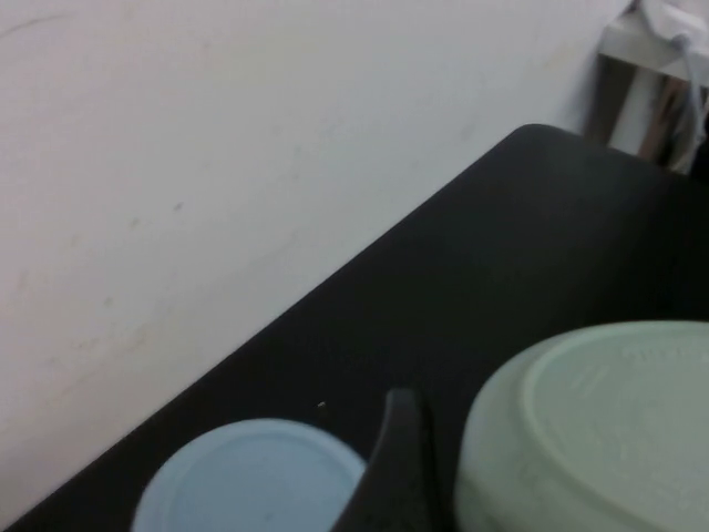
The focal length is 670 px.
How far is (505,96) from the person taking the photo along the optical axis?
58.1cm

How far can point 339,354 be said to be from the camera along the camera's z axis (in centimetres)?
40.5

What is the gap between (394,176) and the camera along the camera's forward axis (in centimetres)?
47.3

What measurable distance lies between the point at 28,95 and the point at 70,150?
2.8 cm

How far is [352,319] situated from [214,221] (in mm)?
130

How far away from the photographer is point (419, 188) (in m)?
0.520

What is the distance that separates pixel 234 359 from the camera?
15.64 inches

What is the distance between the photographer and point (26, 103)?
22.7cm

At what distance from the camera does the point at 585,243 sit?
1.708 feet

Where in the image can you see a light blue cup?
(253,480)

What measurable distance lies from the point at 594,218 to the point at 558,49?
7.34 inches

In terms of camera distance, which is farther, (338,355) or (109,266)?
(338,355)

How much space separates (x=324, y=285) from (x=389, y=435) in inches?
14.15

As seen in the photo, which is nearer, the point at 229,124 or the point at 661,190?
the point at 229,124

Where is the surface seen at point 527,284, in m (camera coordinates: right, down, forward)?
(0.120, 0.008, 0.473)

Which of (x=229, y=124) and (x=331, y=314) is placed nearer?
(x=229, y=124)

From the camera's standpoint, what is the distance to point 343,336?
1.370ft

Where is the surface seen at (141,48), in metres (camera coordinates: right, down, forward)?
(-0.080, -0.084, 0.253)
